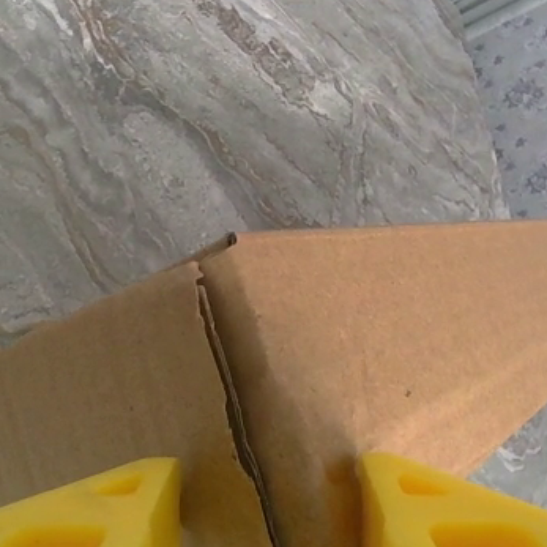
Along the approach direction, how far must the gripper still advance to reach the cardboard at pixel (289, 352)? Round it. That'd be 0.01 m.
